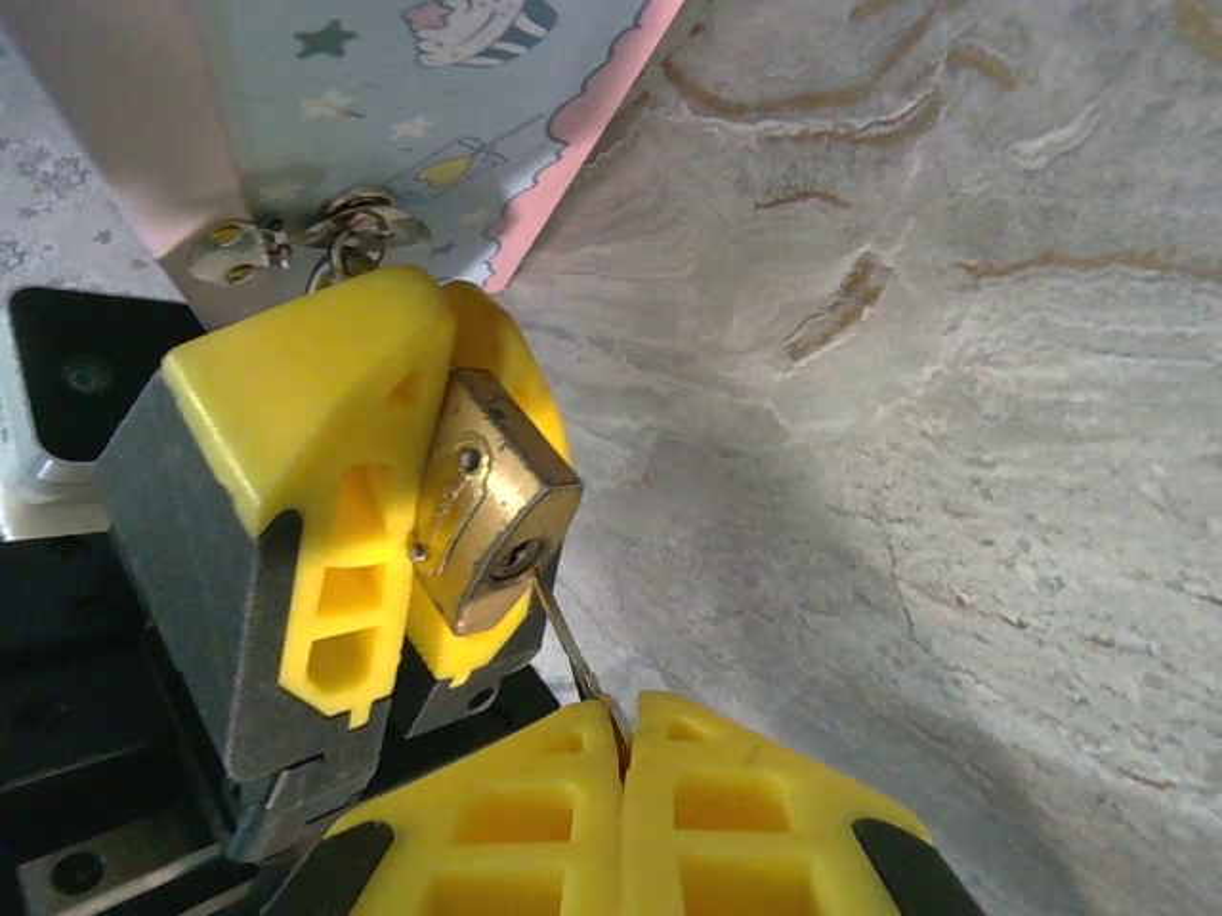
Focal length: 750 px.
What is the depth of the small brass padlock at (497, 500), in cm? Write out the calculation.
Physical span ≈ 3.3 cm
Endpoints: (459, 634), (523, 411)
Apparent span = √((523 − 459)² + (634 − 411)²) = 232 px
Depth = focal length × physical span / apparent span = 750 × 3.3 / 232 = 10.7 cm
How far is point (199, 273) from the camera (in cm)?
11.7
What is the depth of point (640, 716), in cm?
8.5
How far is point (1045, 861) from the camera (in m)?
0.10
